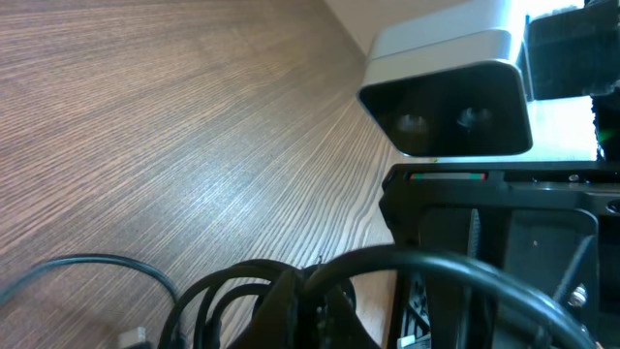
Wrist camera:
How far is it from pixel [331, 104] over to pixel [452, 324]? Answer in metres. Number only.
=> 0.519
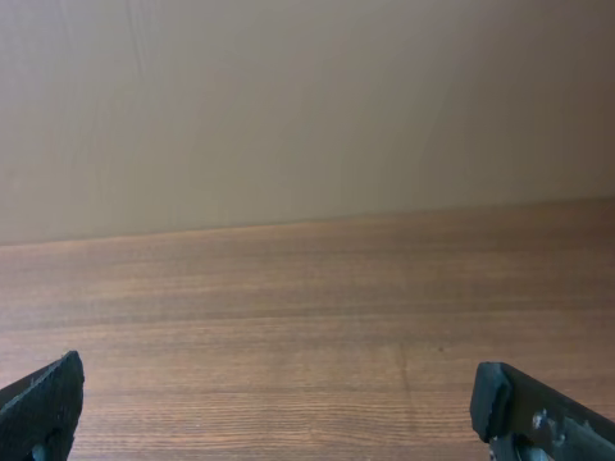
How far is it from pixel [484, 163] over to pixel [475, 264]? Answer in metres. Number only.
=> 0.184
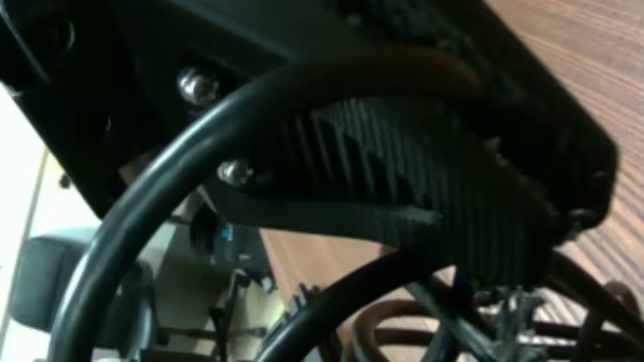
How far is it from pixel [207, 328] over to pixel [558, 109]? Answer in metres. Number only.
=> 2.784
